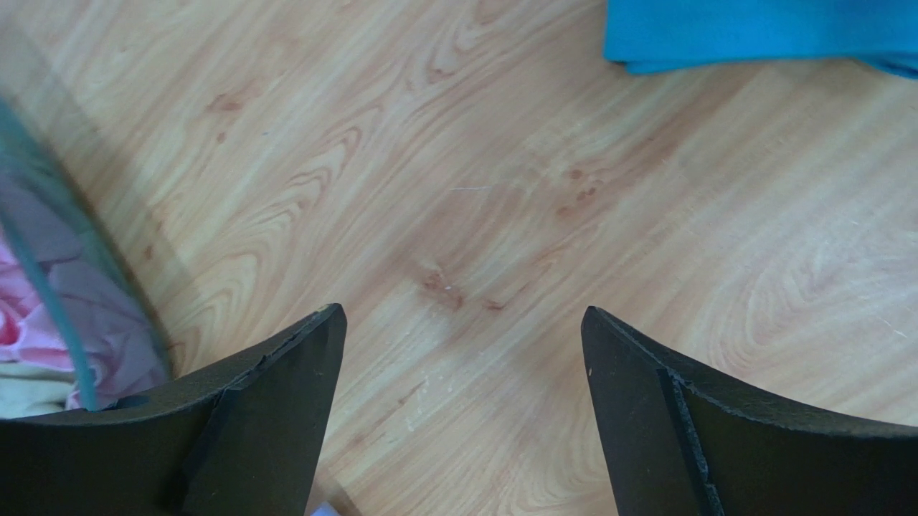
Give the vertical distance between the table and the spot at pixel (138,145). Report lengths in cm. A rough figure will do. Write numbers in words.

zero centimetres

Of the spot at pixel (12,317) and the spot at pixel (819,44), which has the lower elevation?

the spot at pixel (819,44)

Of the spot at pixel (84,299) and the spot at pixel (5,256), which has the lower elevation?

the spot at pixel (84,299)

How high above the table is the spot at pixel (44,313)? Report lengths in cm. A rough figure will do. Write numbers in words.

eight centimetres

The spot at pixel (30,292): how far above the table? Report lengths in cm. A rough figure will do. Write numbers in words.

seven centimetres

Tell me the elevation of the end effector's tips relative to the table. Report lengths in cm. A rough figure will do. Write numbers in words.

nine centimetres

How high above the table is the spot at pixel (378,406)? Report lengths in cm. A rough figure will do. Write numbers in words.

zero centimetres

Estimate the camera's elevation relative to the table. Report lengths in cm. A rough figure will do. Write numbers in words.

twenty-four centimetres

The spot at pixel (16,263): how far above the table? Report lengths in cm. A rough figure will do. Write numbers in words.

seven centimetres

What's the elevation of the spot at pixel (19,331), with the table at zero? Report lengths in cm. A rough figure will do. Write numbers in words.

eight centimetres

